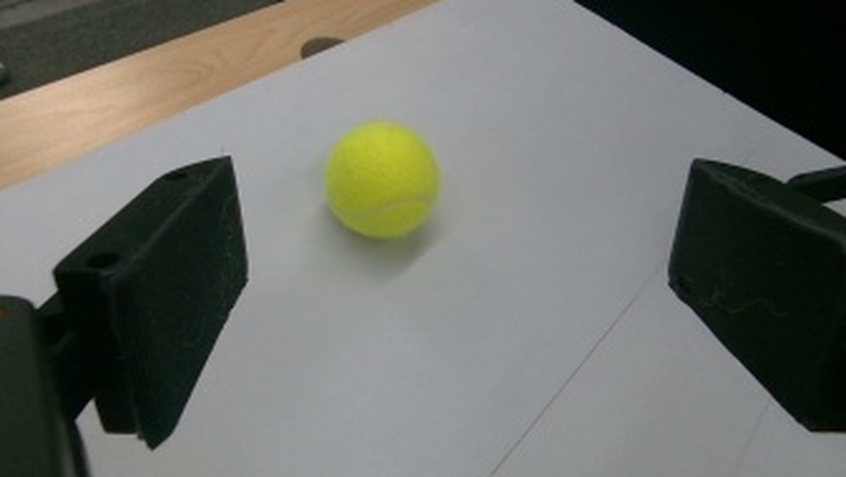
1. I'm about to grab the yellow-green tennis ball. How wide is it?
6 cm
